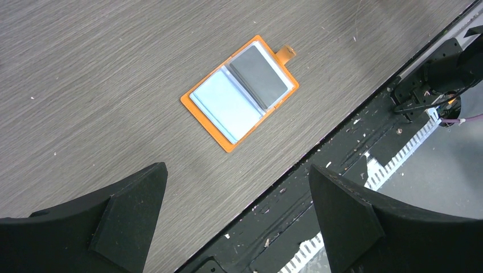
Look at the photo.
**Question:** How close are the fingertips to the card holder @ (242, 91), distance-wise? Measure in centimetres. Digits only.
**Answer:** 23.0

